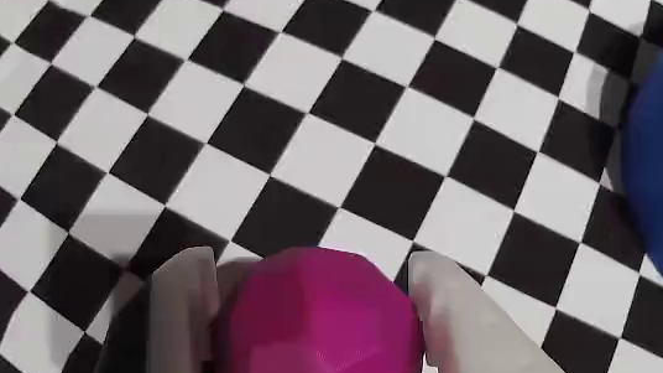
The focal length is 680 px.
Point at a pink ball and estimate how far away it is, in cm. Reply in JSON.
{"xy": [319, 341], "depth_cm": 9.8}
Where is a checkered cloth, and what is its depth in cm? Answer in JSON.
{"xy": [384, 62], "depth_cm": 19.2}
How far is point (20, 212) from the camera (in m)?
0.170
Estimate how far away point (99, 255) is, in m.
0.165
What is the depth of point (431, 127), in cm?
18.2
